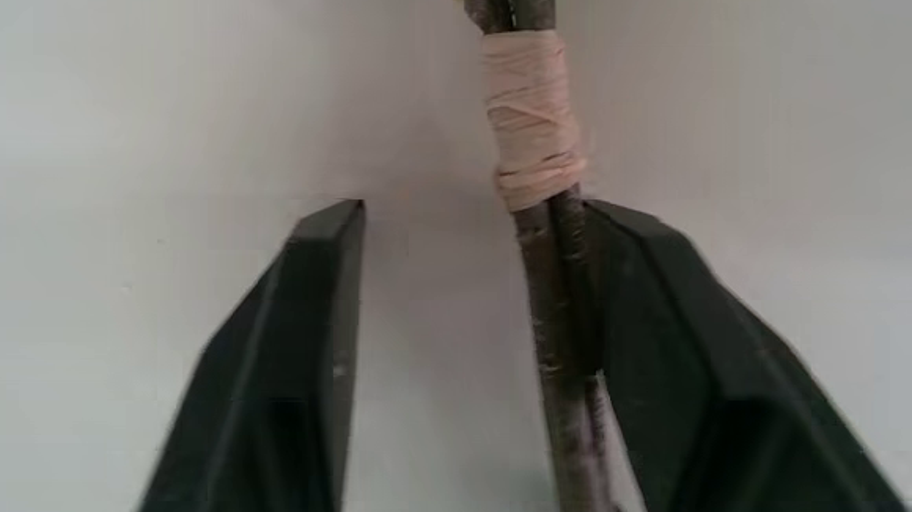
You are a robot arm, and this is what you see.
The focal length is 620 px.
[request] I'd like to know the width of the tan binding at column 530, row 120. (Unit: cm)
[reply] ~1.2 cm
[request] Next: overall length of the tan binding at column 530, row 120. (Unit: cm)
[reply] ~2.4 cm
